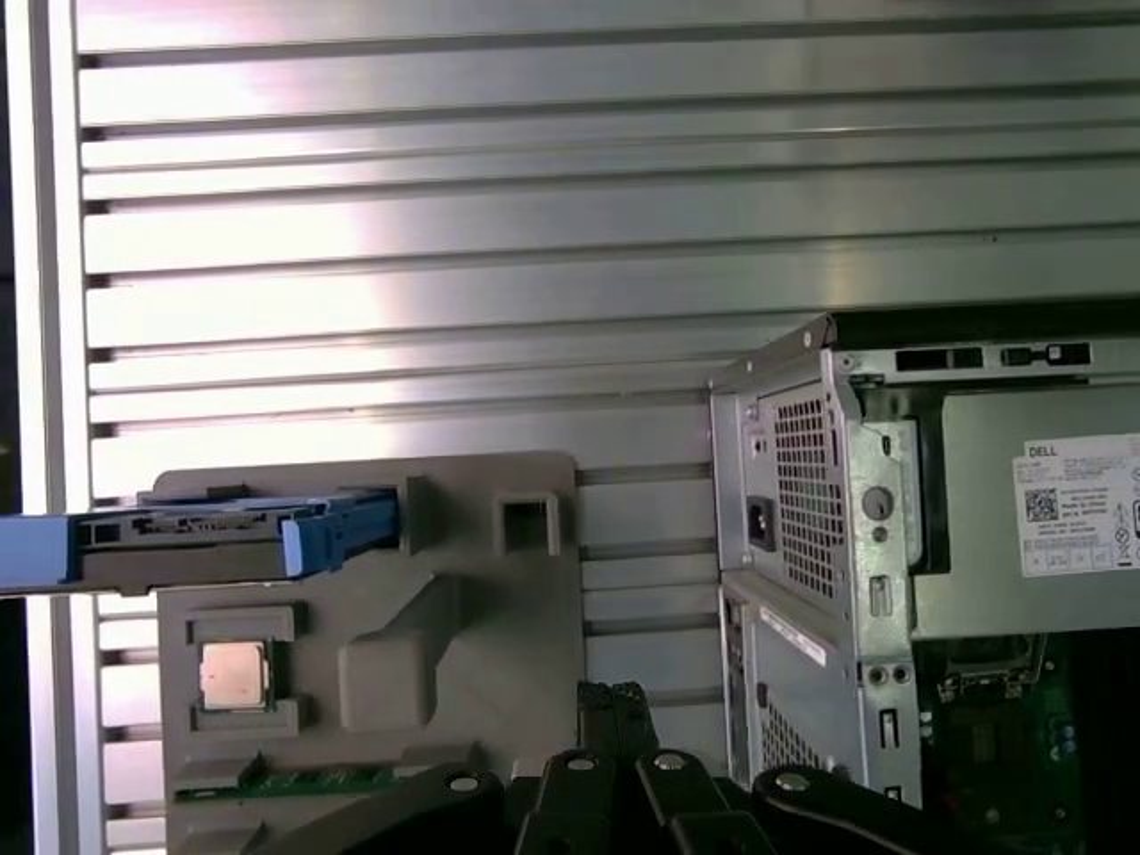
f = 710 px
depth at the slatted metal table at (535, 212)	37.8 centimeters.
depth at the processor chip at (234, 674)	34.6 centimeters.
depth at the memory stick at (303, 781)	34.1 centimeters.
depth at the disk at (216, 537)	21.5 centimeters.
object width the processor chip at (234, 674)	3.4 centimeters.
